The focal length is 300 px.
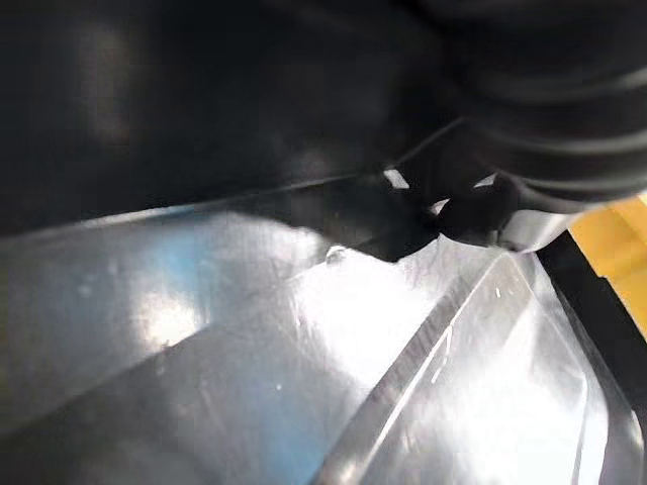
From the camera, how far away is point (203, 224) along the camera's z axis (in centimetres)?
7.6

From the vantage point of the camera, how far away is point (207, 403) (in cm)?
6.3

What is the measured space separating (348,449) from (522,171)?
0.074m

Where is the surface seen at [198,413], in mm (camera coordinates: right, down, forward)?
(-27, 33, 62)

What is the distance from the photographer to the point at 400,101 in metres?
0.073

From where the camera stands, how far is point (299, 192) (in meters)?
0.095

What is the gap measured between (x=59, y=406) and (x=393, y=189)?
114 mm

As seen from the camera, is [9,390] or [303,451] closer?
[9,390]

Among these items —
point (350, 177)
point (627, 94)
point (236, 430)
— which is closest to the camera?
point (627, 94)

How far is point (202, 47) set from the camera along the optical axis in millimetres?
46

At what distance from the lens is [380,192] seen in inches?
4.66

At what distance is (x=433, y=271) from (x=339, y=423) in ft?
0.222

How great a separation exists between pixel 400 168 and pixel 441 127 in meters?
0.025

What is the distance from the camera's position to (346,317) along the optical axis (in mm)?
88

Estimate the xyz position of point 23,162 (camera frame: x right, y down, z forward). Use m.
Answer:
(-0.068, -0.020, 0.066)

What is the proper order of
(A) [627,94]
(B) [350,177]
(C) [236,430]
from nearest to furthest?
(A) [627,94], (C) [236,430], (B) [350,177]

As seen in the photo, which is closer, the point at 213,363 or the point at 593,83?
the point at 593,83

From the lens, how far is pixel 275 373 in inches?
2.86

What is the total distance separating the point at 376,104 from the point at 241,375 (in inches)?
2.75

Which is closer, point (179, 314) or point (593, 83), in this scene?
point (593, 83)

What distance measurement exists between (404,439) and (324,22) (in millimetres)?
98

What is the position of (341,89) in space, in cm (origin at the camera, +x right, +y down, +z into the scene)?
(0.2, -3.4, 6.5)

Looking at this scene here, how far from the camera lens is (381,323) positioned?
3.72 inches
